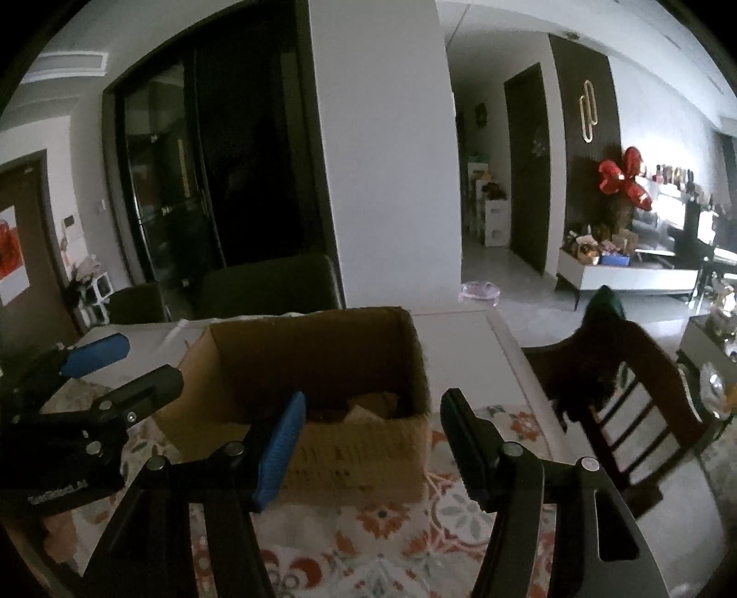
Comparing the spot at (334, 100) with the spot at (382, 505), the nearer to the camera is the spot at (382, 505).
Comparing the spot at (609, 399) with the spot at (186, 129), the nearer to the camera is the spot at (609, 399).
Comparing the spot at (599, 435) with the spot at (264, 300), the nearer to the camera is the spot at (599, 435).
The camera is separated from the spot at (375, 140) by 105.5 cm.
